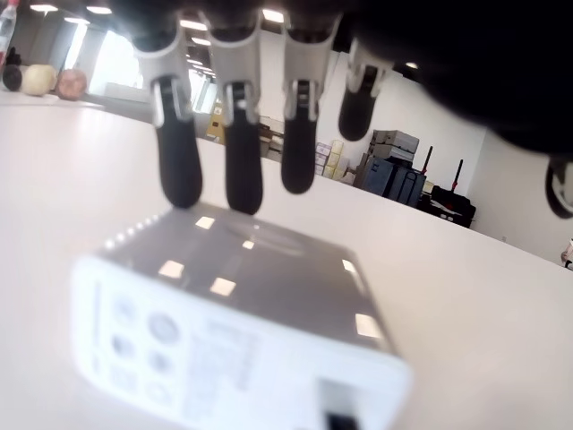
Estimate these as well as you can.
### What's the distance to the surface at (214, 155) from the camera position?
about 49.2 centimetres

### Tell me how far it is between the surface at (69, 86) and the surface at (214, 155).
about 41.3 centimetres

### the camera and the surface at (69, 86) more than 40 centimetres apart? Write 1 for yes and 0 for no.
1

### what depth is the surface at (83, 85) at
about 65.0 centimetres

